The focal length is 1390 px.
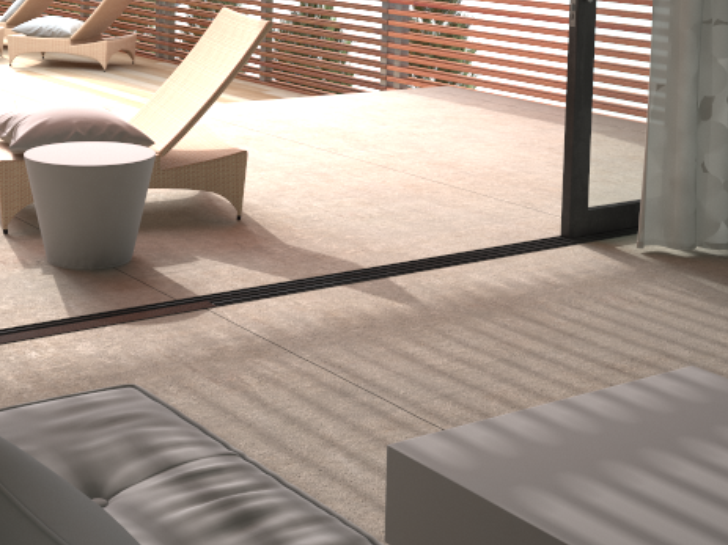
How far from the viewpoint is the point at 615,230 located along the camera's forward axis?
570 centimetres

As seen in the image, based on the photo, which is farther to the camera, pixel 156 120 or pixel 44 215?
pixel 156 120

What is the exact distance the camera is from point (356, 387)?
388 cm

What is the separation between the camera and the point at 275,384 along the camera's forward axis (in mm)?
3877

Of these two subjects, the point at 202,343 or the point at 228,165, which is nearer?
the point at 202,343

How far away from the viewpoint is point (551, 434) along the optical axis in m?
2.92

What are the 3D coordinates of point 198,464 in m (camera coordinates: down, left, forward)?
(0.30, 0.27, 2.32)

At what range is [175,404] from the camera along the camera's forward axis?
3.71 metres

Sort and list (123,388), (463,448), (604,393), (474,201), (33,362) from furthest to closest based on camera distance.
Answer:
(474,201), (33,362), (604,393), (463,448), (123,388)

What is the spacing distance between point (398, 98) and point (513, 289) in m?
4.64

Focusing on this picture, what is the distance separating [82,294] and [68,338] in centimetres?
52

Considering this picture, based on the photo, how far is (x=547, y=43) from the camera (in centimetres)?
909

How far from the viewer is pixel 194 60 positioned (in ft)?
20.1

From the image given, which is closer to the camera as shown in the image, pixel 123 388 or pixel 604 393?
pixel 123 388

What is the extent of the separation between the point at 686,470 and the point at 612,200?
3.01m

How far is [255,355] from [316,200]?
2.18 meters

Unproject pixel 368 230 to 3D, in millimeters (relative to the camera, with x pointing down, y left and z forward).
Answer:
(-174, -19, 5688)

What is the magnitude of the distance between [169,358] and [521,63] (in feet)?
19.1

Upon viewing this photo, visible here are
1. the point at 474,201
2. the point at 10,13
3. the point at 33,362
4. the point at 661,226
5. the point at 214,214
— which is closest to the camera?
the point at 33,362

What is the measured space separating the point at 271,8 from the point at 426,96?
2.94m

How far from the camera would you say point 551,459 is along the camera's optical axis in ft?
9.18

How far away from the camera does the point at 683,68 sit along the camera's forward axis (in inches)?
204

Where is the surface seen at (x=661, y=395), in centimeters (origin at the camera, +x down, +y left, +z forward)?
(26, -65, 316)
